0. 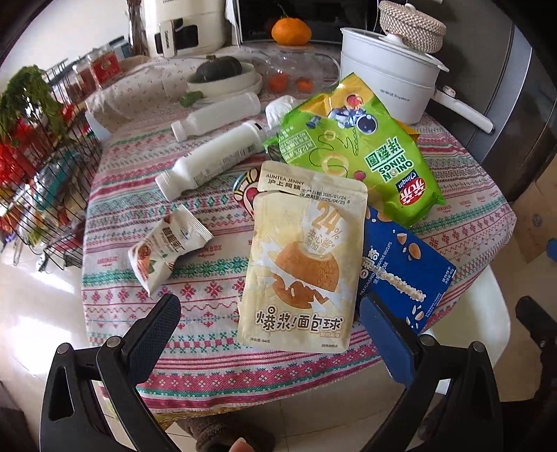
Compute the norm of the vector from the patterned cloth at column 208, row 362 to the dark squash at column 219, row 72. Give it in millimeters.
483
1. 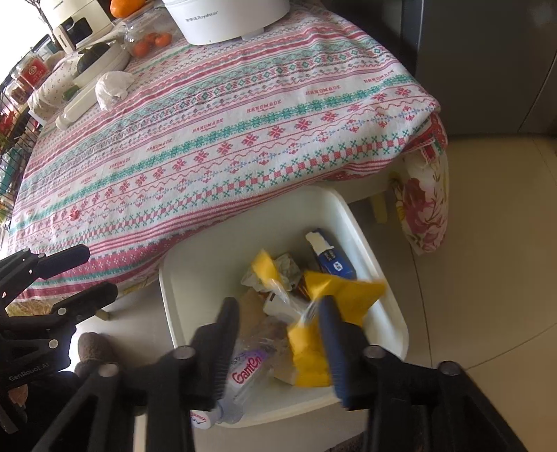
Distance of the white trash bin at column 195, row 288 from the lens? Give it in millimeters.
327
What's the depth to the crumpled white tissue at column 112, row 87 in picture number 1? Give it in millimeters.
363
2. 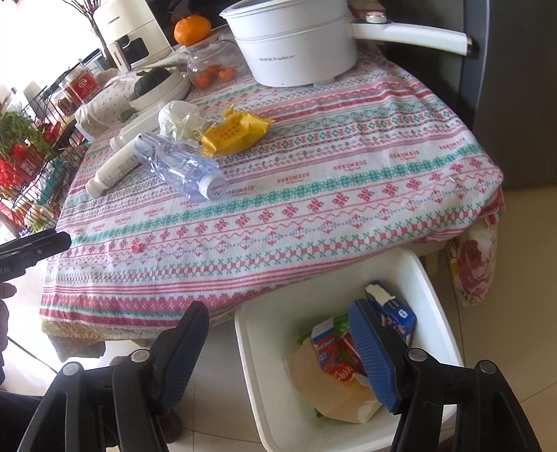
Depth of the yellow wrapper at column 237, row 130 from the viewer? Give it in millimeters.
365
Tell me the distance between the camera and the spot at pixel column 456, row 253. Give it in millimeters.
364
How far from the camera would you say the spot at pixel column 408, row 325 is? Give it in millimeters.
301
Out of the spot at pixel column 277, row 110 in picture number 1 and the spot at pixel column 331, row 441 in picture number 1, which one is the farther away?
spot at pixel column 331, row 441 in picture number 1
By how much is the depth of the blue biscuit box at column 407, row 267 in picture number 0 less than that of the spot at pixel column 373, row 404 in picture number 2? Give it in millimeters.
153
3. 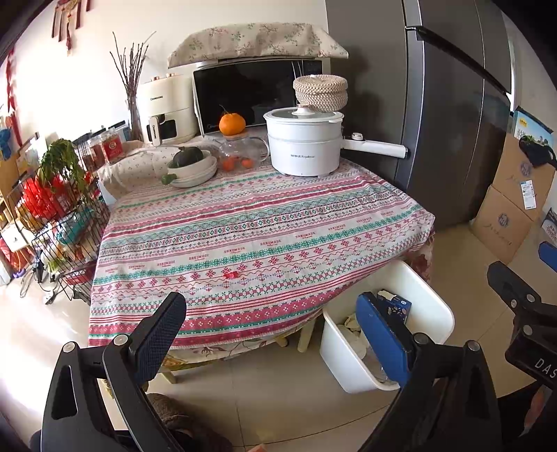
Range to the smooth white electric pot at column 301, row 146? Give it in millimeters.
540
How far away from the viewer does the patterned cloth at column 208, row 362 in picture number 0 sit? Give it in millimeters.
178
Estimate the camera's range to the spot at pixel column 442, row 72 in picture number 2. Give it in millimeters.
400
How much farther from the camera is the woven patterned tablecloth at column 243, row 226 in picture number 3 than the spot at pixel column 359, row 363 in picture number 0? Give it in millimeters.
286
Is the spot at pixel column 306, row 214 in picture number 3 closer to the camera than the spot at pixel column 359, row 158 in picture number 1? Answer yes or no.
no
